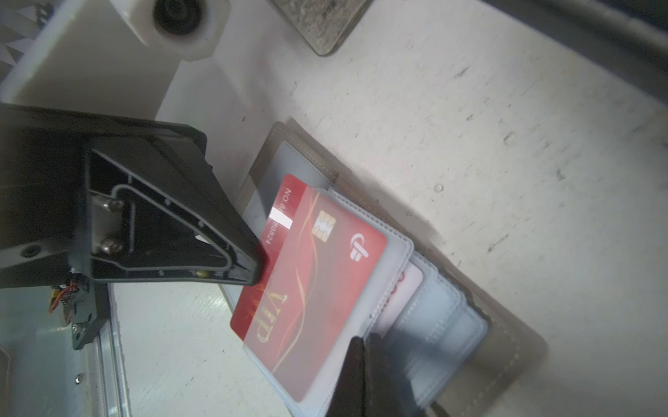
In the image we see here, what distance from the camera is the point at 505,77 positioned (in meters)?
0.087

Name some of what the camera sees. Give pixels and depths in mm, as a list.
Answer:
- card holder (506, 346): 78 mm
- pale card (406, 285): 89 mm

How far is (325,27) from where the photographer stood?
11.6cm

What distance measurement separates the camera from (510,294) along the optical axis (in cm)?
7.9

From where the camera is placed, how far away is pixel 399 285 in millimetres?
90

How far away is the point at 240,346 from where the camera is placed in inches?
5.52

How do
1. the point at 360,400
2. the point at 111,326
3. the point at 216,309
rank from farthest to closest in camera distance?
the point at 111,326 → the point at 216,309 → the point at 360,400

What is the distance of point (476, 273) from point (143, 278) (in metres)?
0.148

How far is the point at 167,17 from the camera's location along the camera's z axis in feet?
0.309

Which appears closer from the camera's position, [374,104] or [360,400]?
[360,400]

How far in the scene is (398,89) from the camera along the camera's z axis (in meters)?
0.108

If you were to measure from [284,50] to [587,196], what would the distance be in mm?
172

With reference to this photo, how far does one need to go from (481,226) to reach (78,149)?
156 millimetres

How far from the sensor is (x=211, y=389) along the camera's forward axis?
14.8cm

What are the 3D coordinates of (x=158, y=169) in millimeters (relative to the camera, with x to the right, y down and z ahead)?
(-87, -20, 102)

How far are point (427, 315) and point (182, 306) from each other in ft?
0.599

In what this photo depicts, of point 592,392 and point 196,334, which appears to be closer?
point 592,392

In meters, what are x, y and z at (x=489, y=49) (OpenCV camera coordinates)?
(0.052, -0.063, 0.091)
